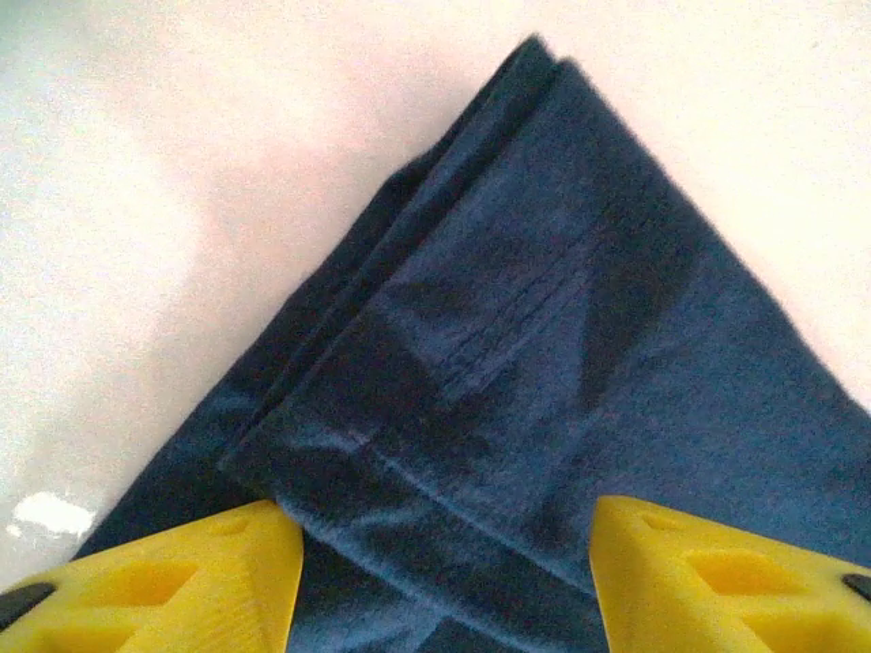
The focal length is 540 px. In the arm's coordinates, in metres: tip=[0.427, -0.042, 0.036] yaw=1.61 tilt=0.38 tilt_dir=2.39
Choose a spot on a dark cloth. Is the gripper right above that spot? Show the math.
Dark cloth: at (531, 339)
Going straight down, the gripper lands at: (431, 498)
Offset right in the picture ~ 0.021 m
Offset up in the picture ~ 0.029 m
Picture right, in the arm's axes = (cos(yaw), sin(yaw)) = (cos(1.61), sin(1.61)) = (-0.039, 0.999)
Picture up, in the arm's axes = (-sin(yaw), cos(yaw)) = (-0.999, -0.039)
Move = offset right * picture right + offset up * picture up = 0.021 * (-0.039, 0.999) + 0.029 * (-0.999, -0.039) = (-0.030, 0.020) m
Goal = tip + move = (0.427, -0.042) + (-0.030, 0.020) = (0.397, -0.022) m
Length of the move = sqrt((-0.030)**2 + 0.020**2) = 0.036 m
Lined up (within 0.02 m)? 0.036 >= 0.02, so no
